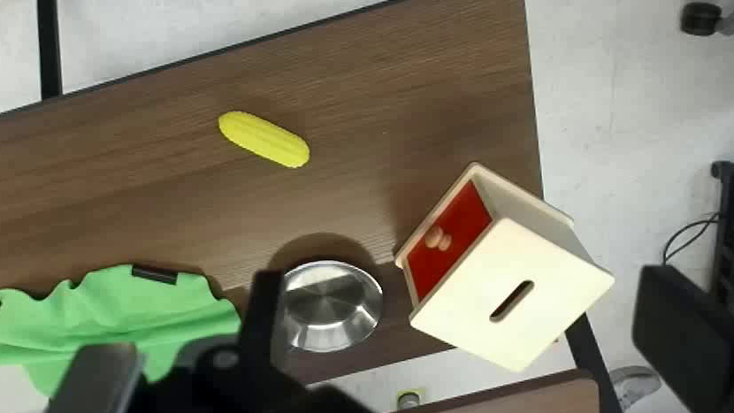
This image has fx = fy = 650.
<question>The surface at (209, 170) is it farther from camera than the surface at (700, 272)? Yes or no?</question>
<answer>no</answer>
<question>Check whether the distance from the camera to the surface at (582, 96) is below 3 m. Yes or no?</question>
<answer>yes</answer>
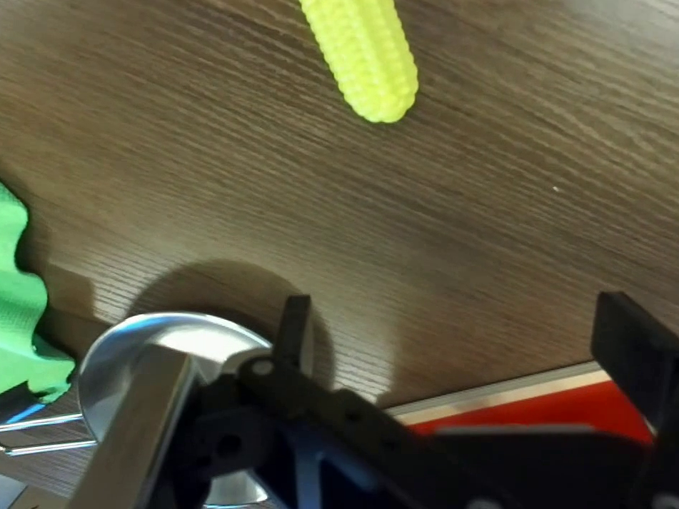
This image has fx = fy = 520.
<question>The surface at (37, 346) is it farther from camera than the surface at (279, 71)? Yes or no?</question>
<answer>yes</answer>
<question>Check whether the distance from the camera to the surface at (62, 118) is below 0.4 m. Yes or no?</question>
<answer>yes</answer>
